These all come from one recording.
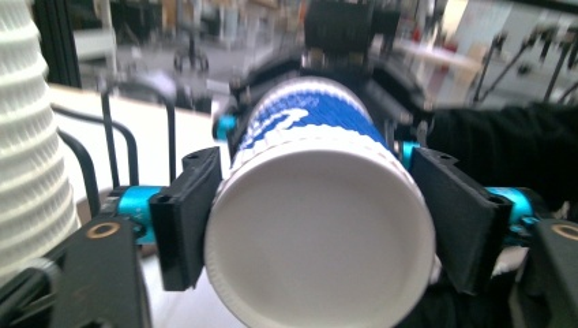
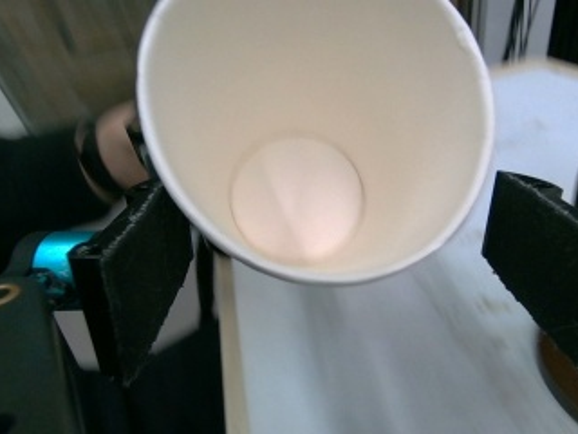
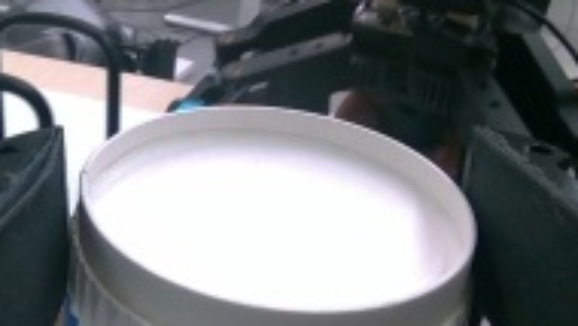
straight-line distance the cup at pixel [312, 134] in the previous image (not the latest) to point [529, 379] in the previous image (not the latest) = 7.8 inches.
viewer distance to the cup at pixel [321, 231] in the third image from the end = 2.9 inches.
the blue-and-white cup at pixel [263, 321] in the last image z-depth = 2.8 inches.
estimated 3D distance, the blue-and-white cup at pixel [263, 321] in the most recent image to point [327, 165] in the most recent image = 1.5 inches.
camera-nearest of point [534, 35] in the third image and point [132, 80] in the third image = Point [534, 35] in the third image.
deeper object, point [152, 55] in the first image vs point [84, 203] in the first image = Point [152, 55] in the first image.
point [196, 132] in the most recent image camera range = 4.2 inches.
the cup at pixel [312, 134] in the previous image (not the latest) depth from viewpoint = 5.2 inches.
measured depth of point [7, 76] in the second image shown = 76.7 inches.
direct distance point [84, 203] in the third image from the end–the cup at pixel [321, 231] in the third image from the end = 12.0 inches.
